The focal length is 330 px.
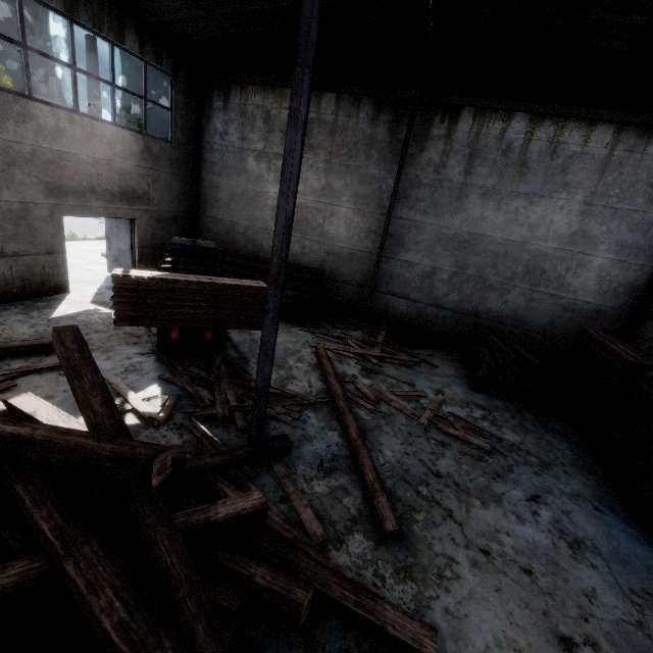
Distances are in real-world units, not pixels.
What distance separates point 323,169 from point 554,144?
6.92 m

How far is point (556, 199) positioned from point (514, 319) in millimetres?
3756

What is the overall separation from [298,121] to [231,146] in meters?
10.5

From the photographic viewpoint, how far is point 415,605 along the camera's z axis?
3502mm

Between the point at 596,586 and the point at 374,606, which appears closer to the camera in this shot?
the point at 374,606

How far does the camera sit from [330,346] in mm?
9344

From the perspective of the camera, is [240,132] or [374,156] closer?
[374,156]

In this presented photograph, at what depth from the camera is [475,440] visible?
6387 mm

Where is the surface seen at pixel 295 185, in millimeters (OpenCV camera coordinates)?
(-368, -1670, 3857)

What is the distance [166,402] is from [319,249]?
818 centimetres

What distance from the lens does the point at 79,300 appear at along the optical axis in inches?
367

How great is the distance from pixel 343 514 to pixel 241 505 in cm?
175

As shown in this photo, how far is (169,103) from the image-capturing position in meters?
11.2

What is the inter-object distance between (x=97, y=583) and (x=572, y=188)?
1257cm

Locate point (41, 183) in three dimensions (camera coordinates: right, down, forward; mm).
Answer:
(-7260, -3650, 8312)

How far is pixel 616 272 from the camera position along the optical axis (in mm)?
9602

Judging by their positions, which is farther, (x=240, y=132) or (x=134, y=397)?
(x=240, y=132)

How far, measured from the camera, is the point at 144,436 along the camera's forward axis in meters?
5.03

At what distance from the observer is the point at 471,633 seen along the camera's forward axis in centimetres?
336

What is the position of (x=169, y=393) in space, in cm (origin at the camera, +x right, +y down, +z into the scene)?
(-294, 125, 613)

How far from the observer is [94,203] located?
9695 millimetres

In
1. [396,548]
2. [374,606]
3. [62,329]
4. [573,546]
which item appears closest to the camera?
[374,606]

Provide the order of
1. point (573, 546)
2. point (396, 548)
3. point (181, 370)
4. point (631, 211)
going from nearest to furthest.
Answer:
1. point (396, 548)
2. point (573, 546)
3. point (181, 370)
4. point (631, 211)
